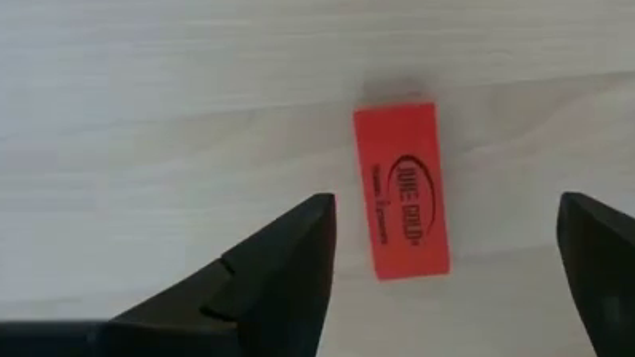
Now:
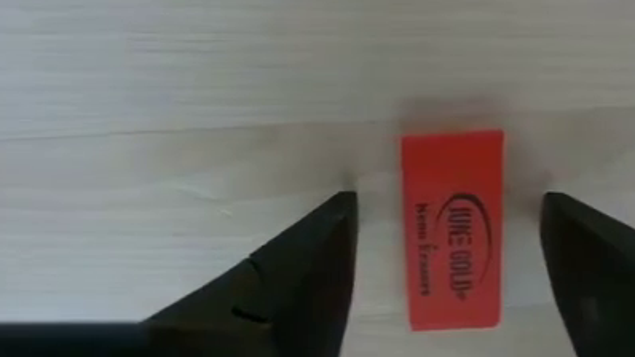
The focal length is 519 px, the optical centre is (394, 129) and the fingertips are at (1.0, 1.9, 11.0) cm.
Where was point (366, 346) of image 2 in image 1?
[342, 296]
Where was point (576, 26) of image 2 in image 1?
[485, 18]
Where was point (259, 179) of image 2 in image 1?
[241, 155]
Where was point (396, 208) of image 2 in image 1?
[355, 173]
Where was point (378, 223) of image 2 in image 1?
[342, 188]
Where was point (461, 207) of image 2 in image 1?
[407, 168]
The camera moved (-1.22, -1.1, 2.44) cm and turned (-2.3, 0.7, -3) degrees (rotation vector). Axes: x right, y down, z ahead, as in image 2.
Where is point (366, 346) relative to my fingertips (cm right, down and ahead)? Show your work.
Match in image 1: (342, 296)
Lens distortion: small
Without the rotation = (342, 296) rotated by (2.3, -0.7, 3) degrees = (328, 270)
Shift in y = 270 − 346 = -76 px
Pixels from centre = 270 − 129 = 141 px
Depth = (focal length × move down − pixels from centre × move ahead) / shift = (519 × (-1.1) − 141 × 2.44) / (-76) = (-570.9 − 344.04) / (-76) = -914.94 / (-76) = 12.0 cm
Right of the camera = (x − centre x) × depth / focal length = (366 − 394) × 12.0 / 519 = -0.6 cm
Down from the camera = (y − centre y) × depth / focal length = (346 − 129) × 12.0 / 519 = 5.0 cm
Offset = (right, down, depth) − fingertips = (-0.6, 5.0, 12.0) − (1.0, 1.9, 11.0) = (-1.6, 3.1, 1.0) cm
Would closing now pinch that exact spot? no
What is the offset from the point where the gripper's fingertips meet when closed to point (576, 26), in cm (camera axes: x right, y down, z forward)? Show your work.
Match in image 1: (485, 18)
Lens distortion: small
Without the rotation = (485, 18) rotated by (2.3, -0.7, 3) degrees = (486, 1)
Shift in x = 486 − 576 = -90 px
Pixels from centre = 486 − 394 = 92 px
Depth = (focal length × move right − pixels from centre × move ahead) / shift = (519 × (-1.22) − 92 × 2.44) / (-90) = (-633.18 − 224.48) / (-90) = -857.66 / (-90) = 9.5 cm
Right of the camera = (x − centre x) × depth / focal length = (576 − 394) × 9.5 / 519 = 3.3 cm
Down from the camera = (y − centre y) × depth / focal length = (26 − 129) × 9.5 / 519 = -1.9 cm
Offset = (right, down, depth) − fingertips = (3.3, -1.9, 9.5) − (1.0, 1.9, 11.0) = (2.3, -3.8, -1.5) cm
Would closing now pinch that exact spot? no
